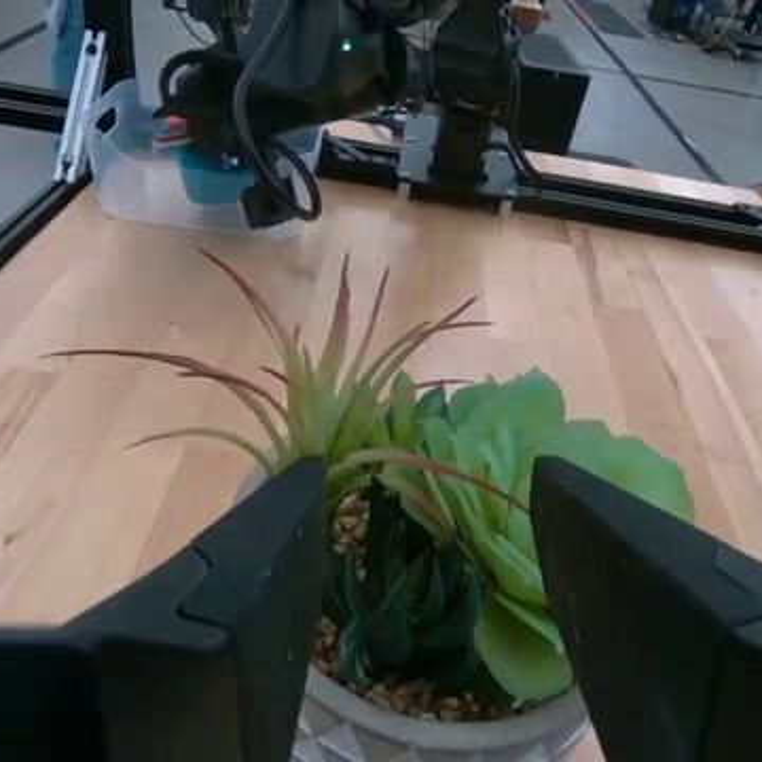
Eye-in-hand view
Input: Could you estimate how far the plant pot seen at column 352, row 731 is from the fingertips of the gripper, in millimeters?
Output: Looks like 94 millimeters.
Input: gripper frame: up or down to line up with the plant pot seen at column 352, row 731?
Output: The gripper should go down.
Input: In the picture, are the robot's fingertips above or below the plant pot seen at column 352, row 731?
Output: The robot's fingertips appear above the plant pot seen at column 352, row 731 in the picture.
